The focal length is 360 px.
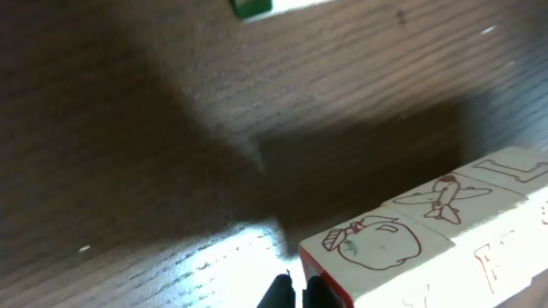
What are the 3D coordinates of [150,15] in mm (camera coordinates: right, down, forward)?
(-29, -33, 90)

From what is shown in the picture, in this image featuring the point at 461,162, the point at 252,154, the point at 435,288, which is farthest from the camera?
the point at 461,162

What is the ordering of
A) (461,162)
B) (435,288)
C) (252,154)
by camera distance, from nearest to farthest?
(435,288) < (252,154) < (461,162)

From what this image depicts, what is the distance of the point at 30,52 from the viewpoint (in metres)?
0.09

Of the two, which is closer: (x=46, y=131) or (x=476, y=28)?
(x=46, y=131)

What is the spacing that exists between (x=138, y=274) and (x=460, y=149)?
119mm

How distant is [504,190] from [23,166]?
12.6 centimetres

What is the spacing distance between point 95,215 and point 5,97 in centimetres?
3.4

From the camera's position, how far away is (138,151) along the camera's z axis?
0.10 meters

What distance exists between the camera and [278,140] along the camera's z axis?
0.355 feet

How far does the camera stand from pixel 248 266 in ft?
0.38

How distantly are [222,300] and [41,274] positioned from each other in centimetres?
5.0

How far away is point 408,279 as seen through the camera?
0.260 ft

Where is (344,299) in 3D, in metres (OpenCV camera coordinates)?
(0.016, 0.033, 0.080)

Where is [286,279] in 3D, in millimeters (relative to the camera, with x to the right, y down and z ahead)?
(3, 31, 88)

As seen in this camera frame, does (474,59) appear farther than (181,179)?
Yes

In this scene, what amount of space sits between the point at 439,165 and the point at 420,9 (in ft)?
0.18

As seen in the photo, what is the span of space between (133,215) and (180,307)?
1.33 inches

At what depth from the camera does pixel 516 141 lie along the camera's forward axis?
0.14 meters

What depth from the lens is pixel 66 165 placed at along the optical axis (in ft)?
0.30

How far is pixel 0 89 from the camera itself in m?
0.09

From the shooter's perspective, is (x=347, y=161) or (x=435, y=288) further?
(x=347, y=161)

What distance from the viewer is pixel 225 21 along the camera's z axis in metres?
0.10
